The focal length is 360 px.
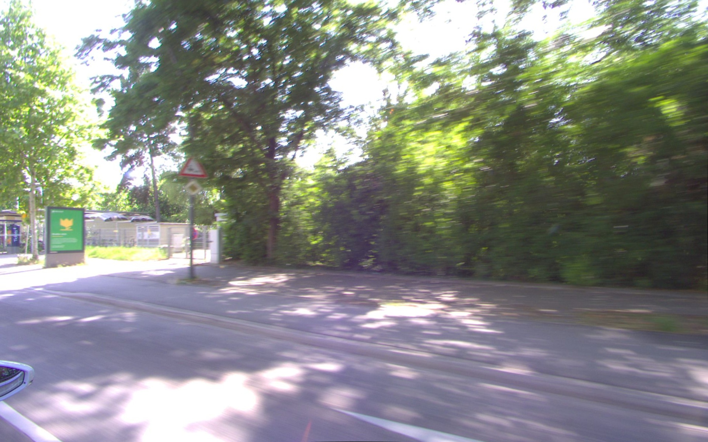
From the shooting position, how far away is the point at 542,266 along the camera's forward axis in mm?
9198

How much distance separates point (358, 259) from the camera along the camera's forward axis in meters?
12.2

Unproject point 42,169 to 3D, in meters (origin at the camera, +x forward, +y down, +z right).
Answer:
(16.65, -2.57, -14.35)

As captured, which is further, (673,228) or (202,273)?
(202,273)

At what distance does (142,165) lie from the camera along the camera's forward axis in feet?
105

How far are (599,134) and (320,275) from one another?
8434mm

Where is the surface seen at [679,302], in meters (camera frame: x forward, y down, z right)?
(7.00, 1.40, 6.28)

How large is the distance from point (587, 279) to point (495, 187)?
290 cm

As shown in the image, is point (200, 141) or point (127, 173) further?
point (127, 173)

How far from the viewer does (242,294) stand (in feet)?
27.3

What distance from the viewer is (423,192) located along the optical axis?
10459 mm

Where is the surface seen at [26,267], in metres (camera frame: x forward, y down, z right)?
(15.05, 1.59, -13.64)

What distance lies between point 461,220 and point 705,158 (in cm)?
508

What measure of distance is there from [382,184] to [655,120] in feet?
21.9

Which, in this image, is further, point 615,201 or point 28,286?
point 28,286

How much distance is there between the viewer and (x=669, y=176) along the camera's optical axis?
30.0 ft

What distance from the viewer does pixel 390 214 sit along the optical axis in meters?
12.5

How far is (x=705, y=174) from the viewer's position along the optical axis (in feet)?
27.3

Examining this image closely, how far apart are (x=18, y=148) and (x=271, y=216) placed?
11.3m

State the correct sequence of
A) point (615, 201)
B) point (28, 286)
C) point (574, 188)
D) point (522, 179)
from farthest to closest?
point (28, 286) → point (522, 179) → point (574, 188) → point (615, 201)

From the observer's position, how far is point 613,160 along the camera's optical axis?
8175mm

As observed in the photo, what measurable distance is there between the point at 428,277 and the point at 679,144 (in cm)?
631

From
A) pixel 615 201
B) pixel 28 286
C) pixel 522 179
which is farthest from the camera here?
pixel 28 286
